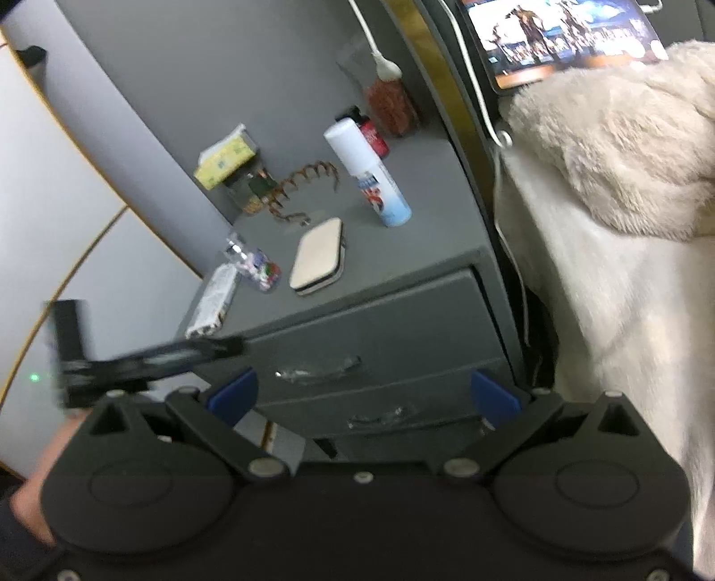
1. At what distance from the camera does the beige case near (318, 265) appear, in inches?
15
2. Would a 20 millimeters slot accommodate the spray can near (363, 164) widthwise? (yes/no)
no
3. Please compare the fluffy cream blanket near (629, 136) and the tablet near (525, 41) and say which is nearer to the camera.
fluffy cream blanket
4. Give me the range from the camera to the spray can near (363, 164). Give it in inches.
13
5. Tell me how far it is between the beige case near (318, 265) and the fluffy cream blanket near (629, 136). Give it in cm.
35
